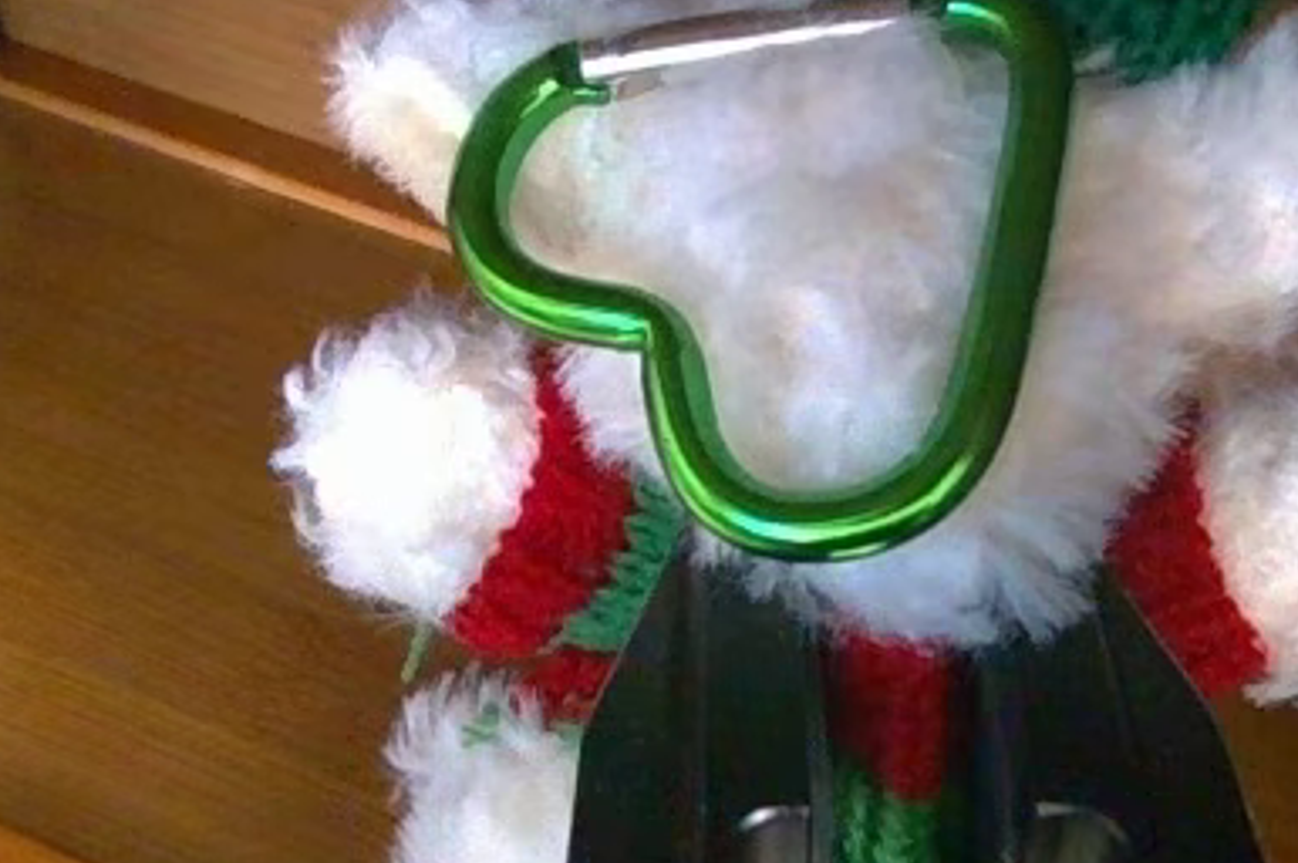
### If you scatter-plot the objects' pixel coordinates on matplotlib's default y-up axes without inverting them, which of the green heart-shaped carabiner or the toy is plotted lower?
The toy

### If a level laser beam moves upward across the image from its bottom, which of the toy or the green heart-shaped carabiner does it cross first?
The green heart-shaped carabiner

